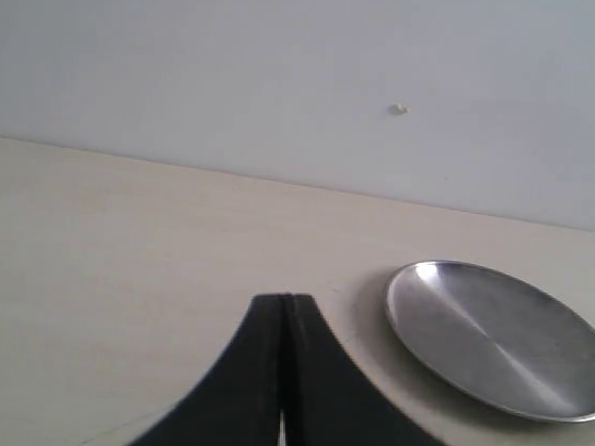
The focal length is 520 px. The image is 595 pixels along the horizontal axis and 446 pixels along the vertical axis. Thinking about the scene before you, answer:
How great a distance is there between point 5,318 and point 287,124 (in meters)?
0.387

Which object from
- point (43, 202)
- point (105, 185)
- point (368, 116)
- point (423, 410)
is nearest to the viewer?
point (423, 410)

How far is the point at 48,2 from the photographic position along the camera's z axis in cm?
58.1

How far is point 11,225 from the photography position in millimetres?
503

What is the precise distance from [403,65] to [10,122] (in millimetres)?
498

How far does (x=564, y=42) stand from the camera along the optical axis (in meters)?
0.607

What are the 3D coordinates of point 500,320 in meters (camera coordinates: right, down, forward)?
(0.191, 0.091, 0.509)

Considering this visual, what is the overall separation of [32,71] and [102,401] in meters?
0.449

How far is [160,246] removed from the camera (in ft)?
1.697

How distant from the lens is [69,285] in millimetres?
443

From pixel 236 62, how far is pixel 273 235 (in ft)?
0.708

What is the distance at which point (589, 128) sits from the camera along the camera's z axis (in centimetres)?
66.2

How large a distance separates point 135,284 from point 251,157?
27.5 cm

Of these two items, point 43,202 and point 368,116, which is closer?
point 43,202

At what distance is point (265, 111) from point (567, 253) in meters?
0.414

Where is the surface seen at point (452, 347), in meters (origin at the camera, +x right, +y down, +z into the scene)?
(0.133, 0.106, 0.465)

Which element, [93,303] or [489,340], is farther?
[489,340]

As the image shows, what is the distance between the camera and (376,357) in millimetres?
439

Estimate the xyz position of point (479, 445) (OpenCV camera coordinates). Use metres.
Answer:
(0.126, 0.154, 0.382)

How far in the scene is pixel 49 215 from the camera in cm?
52.7

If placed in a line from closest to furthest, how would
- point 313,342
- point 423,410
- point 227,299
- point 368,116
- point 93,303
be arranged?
1. point 313,342
2. point 423,410
3. point 93,303
4. point 227,299
5. point 368,116

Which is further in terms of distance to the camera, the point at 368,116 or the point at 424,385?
the point at 368,116

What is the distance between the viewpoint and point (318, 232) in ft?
1.966
